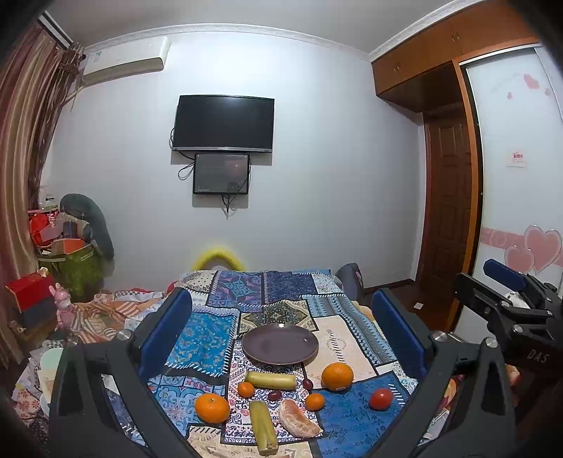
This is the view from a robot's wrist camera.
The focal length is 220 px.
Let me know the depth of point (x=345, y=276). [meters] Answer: approx. 1.698 meters
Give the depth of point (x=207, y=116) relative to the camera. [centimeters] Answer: approx. 134.5 centimeters
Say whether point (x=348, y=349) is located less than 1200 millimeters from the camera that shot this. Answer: yes
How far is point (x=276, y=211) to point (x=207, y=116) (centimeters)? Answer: approx. 89.0 centimeters
